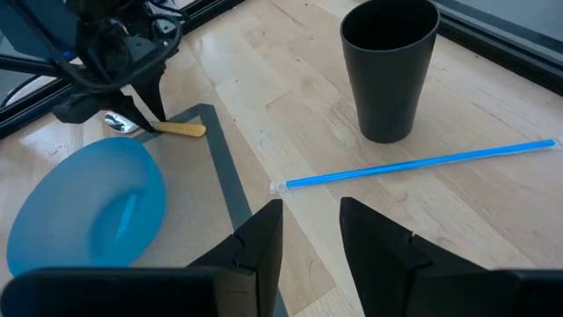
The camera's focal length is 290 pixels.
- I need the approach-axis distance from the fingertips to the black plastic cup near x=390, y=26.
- I'd say 0.195 metres.
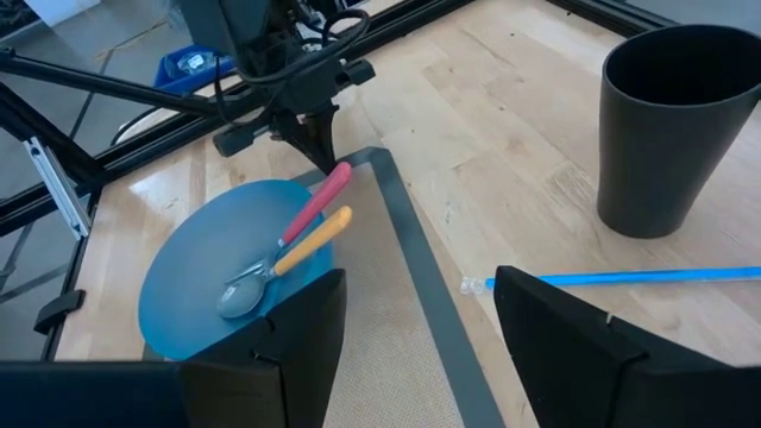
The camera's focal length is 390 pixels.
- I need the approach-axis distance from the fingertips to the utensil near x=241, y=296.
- I'd say 0.210 metres.
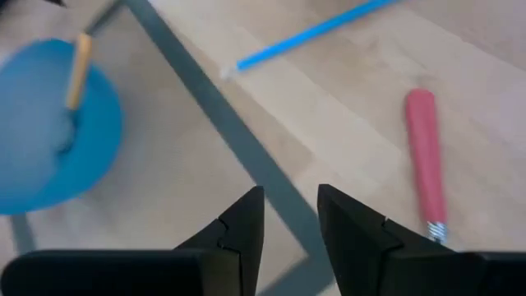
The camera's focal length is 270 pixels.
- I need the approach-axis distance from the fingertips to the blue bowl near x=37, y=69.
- I'd say 0.204 metres.
